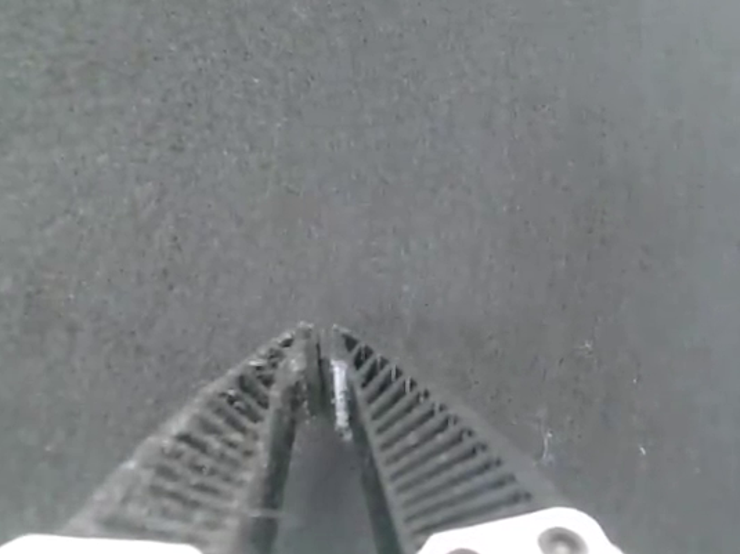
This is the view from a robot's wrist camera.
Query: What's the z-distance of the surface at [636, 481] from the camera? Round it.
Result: Around 6 in
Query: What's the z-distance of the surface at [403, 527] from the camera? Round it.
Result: Around 3 in
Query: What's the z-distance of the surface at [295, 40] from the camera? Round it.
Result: Around 6 in
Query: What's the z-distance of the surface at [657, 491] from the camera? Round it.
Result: Around 6 in
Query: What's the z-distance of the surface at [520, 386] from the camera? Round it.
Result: Around 6 in
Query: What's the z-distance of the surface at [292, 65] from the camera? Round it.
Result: Around 6 in
